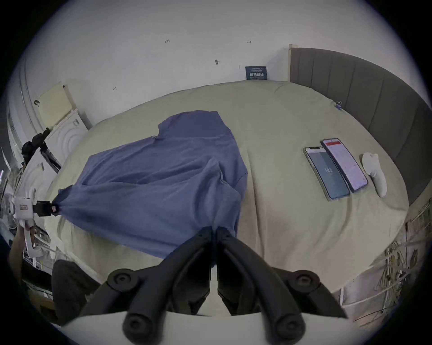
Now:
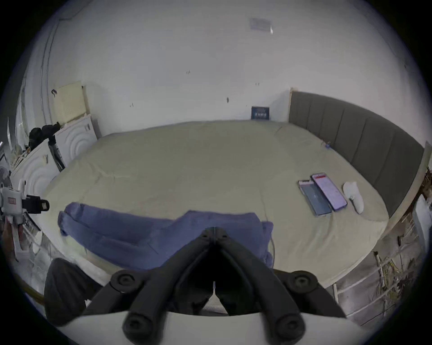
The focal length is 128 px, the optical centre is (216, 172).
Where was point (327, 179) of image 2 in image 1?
[342, 147]
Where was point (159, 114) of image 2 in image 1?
[145, 90]
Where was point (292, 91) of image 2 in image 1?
[291, 47]
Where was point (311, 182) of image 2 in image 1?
[322, 150]
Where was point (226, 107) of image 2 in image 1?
[215, 70]
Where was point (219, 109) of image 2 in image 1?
[208, 73]
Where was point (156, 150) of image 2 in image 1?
[136, 129]
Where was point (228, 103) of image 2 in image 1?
[217, 65]
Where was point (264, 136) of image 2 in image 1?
[260, 96]
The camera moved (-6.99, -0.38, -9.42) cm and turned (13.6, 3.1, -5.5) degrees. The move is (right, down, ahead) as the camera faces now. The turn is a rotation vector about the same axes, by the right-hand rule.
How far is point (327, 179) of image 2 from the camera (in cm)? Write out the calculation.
Match in image 1: (342, 147)
Lens distortion: too large to triangulate
Estimated depth ~ 35.3 cm
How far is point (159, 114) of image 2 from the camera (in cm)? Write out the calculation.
Match in image 1: (145, 90)
Lens distortion: too large to triangulate
Estimated depth ~ 109.7 cm
